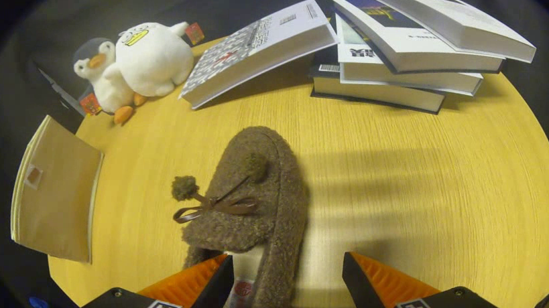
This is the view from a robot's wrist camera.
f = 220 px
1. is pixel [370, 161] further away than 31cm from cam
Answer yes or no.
no
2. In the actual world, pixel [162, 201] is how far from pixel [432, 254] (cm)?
~32cm
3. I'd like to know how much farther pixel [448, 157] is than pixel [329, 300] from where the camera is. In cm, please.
Looks like 3cm.
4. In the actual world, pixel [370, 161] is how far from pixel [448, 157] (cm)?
That's roughly 9cm.
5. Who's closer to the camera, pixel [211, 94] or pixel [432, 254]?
Pixel [432, 254], I think.
